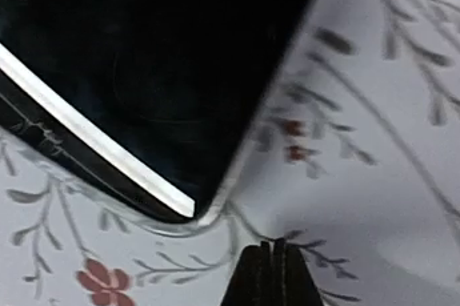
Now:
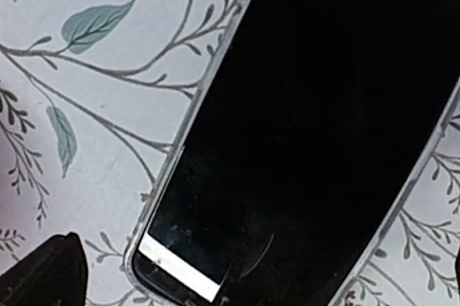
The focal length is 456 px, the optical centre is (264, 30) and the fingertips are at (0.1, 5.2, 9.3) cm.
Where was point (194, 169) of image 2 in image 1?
out of view
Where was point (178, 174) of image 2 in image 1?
out of view
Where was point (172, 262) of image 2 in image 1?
[7, 60]
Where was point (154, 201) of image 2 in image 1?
out of view
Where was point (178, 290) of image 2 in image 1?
[16, 109]
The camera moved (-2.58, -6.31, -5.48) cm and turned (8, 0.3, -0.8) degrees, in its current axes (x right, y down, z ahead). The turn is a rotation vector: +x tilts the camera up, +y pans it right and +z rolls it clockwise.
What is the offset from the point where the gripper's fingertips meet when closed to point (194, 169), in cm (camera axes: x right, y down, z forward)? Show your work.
Same point in image 1: out of view, so can't triangulate
Depth ≈ 14.2 cm
Right of the camera ≈ -2.3 cm
Down from the camera ≈ 4.5 cm
Offset = (right, down, depth) − fingertips = (-2.3, 4.5, 14.2) − (0.1, 5.2, 9.3) = (-2.4, -0.7, 4.9) cm
Between the fingers? no
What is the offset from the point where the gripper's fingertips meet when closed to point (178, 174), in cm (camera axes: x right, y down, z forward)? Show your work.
Same point in image 1: out of view, so can't triangulate
Depth ≈ 14.2 cm
Right of the camera ≈ -2.8 cm
Down from the camera ≈ 4.7 cm
Offset = (right, down, depth) − fingertips = (-2.8, 4.7, 14.2) − (0.1, 5.2, 9.3) = (-2.9, -0.5, 4.9) cm
Between the fingers? no
